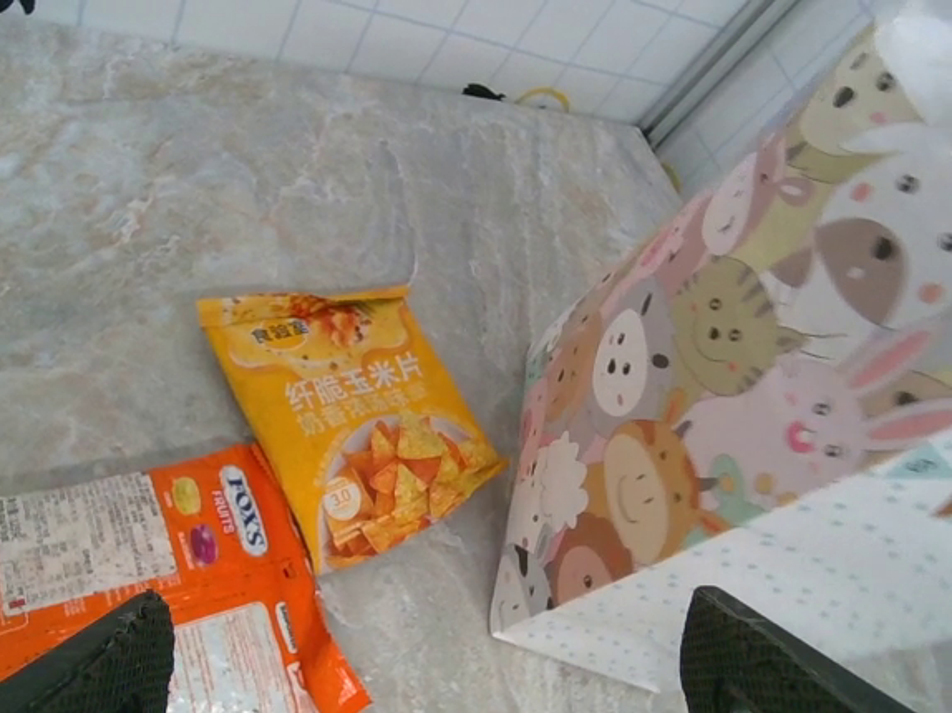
1. If you stood in front of the camera, facing it, which way, right or left, would you turn your head to look straight at the orange packet located at (158, 566)?
[A] left
[B] right
[B] right
2. If my eyes are on the orange packet located at (158, 566) and I'm where the camera is, should I glance left or right to spot the yellow packet located at (347, 423)?
[A] right
[B] left
[A] right
